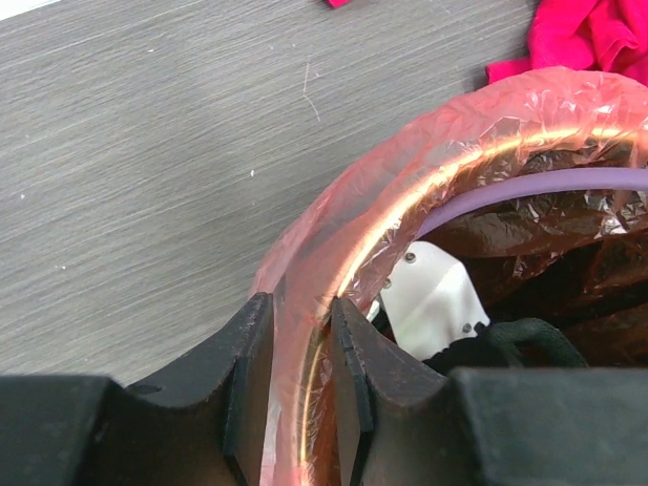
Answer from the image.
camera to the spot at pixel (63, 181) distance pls 393 mm
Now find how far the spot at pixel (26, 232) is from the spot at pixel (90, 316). 93 mm
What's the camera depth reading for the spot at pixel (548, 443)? 31 mm
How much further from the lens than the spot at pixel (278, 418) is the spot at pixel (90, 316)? 241 mm
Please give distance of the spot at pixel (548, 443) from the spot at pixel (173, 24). 465 mm
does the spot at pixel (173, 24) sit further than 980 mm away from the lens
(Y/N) N
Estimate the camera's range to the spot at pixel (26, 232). 386 mm
